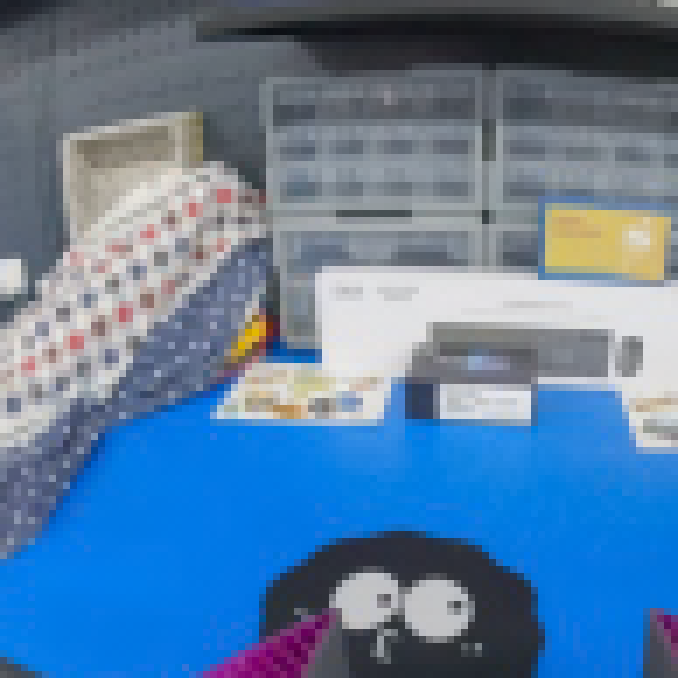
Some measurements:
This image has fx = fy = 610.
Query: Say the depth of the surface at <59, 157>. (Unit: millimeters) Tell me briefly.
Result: The surface at <59, 157> appears at a camera distance of 1092 millimeters.
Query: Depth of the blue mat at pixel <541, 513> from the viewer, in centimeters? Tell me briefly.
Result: The blue mat at pixel <541, 513> sits 51.8 centimeters from the camera.
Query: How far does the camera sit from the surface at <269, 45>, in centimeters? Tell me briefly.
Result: The camera sees the surface at <269, 45> at a depth of 89.6 centimeters.
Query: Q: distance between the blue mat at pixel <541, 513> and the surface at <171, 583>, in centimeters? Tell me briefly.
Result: Between the blue mat at pixel <541, 513> and the surface at <171, 583>, the distance is 33.8 centimeters.
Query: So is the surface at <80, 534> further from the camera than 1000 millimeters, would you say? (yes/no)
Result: no
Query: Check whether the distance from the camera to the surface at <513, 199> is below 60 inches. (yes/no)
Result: yes
